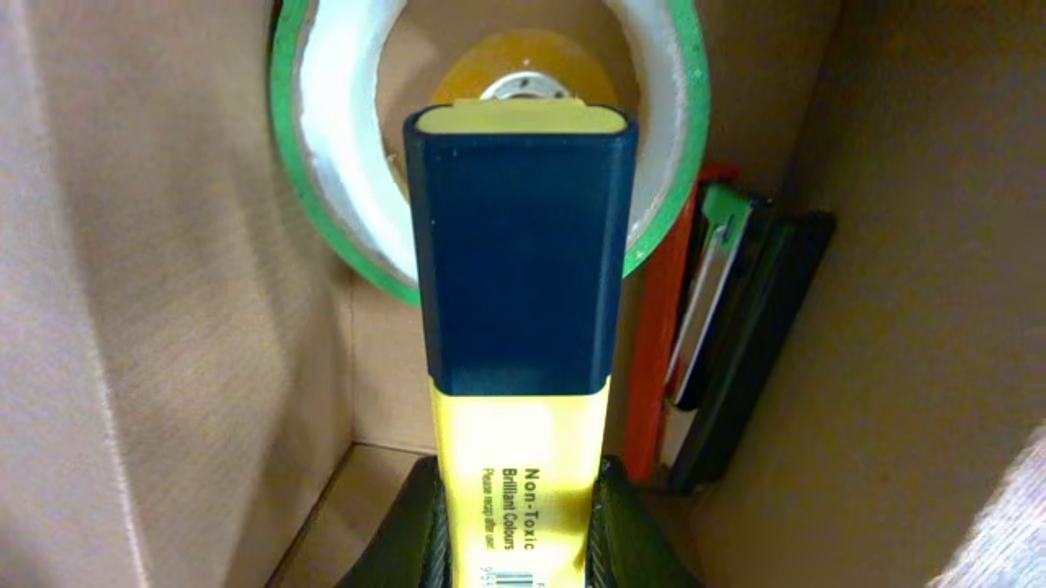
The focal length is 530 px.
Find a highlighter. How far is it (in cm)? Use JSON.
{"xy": [520, 245], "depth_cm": 6.2}
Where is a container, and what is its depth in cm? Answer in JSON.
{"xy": [149, 329], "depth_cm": 9.2}
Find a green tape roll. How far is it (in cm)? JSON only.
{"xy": [335, 164], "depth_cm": 12.3}
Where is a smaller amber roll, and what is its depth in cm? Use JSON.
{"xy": [523, 74], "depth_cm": 14.1}
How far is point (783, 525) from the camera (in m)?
0.128
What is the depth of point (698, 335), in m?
0.150
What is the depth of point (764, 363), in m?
0.143
